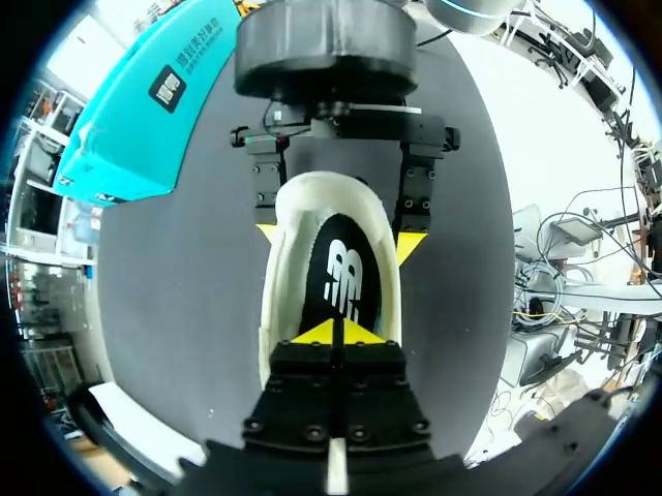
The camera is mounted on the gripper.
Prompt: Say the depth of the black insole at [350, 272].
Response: It's about 14.9 centimeters away.

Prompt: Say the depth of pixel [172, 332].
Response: It's about 20.3 centimeters away.

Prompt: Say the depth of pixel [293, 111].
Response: It's about 11.6 centimeters away.

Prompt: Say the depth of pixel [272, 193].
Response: It's about 14.1 centimeters away.

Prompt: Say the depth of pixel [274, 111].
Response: It's about 11.7 centimeters away.

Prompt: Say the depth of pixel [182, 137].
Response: It's about 21.8 centimeters away.

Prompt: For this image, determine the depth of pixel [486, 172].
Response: Somewhere near 18.8 centimeters.

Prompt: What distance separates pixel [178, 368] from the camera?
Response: 19.7 centimeters, roughly.

